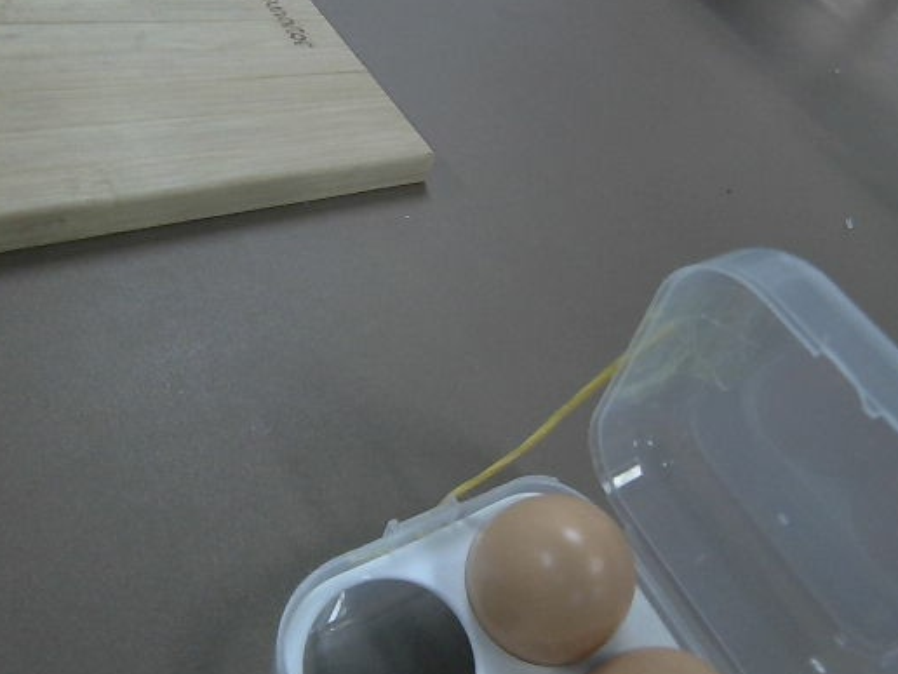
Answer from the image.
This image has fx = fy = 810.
> What's the actual width across the egg seen at [550, 577]?
0.042 m
> Depth of the egg seen at [550, 577] from the viewer?
0.196 m
